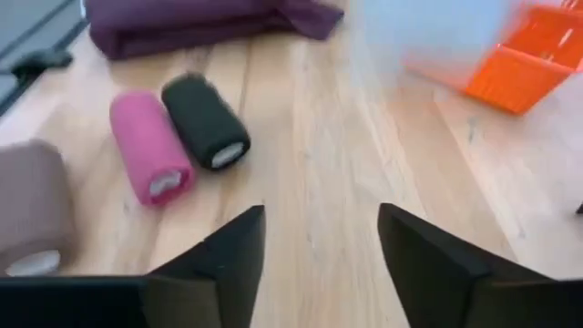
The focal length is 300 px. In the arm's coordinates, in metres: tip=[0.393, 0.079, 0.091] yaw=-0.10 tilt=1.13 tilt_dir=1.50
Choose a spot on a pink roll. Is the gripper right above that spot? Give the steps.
Pink roll: pixel (158, 168)
Spot straight below the gripper: (318, 299)
Gap right in the picture ≈ -0.101 m
Gap up in the picture ≈ 0.071 m
Picture right, in the arm's axes = (cos(yaw), sin(yaw)) = (cos(-0.10), sin(-0.10)) = (0.995, -0.100)
Picture up, in the arm's axes = (-sin(yaw), cos(yaw)) = (0.100, 0.995)
Move = gap right × picture right + gap up × picture up = -0.101 × (0.995, -0.100) + 0.071 × (0.100, 0.995) = (-0.093, 0.081) m
Goal = tip + move = (0.393, 0.079) + (-0.093, 0.081) = (0.300, 0.160) m
Length of the move = √((-0.093)² + 0.081²) = 0.123 m
Lined up (within 0.02 m)? 0.123 ≥ 0.02, so no
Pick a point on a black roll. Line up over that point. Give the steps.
Black roll: pixel (213, 135)
Spot straight below the gripper: (318, 299)
Gap right in the picture ≈ -0.071 m
Gap up in the picture ≈ 0.103 m
Picture right, in the arm's axes = (cos(yaw), sin(yaw)) = (cos(-0.10), sin(-0.10)) = (0.995, -0.100)
Picture up, in the arm's axes = (-sin(yaw), cos(yaw)) = (0.100, 0.995)
Move = gap right × picture right + gap up × picture up = -0.071 × (0.995, -0.100) + 0.103 × (0.100, 0.995) = (-0.060, 0.110) m
Goal = tip + move = (0.393, 0.079) + (-0.060, 0.110) = (0.333, 0.189) m
Length of the move = √((-0.060)² + 0.110²) = 0.125 m
Lined up to begin with (within 0.02 m)? 0.125 ≥ 0.02, so no
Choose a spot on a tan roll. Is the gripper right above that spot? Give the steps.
Tan roll: pixel (37, 235)
Spot straight below the gripper: (318, 299)
Gap right in the picture ≈ -0.157 m
Gap up in the picture ≈ 0.024 m
Picture right, in the arm's axes = (cos(yaw), sin(yaw)) = (cos(-0.10), sin(-0.10)) = (0.995, -0.100)
Picture up, in the arm's axes = (-sin(yaw), cos(yaw)) = (0.100, 0.995)
Move = gap right × picture right + gap up × picture up = -0.157 × (0.995, -0.100) + 0.024 × (0.100, 0.995) = (-0.154, 0.040) m
Goal = tip + move = (0.393, 0.079) + (-0.154, 0.040) = (0.239, 0.119) m
Length of the move = √((-0.154)² + 0.040²) = 0.159 m
Lined up (within 0.02 m)? 0.159 ≥ 0.02, so no
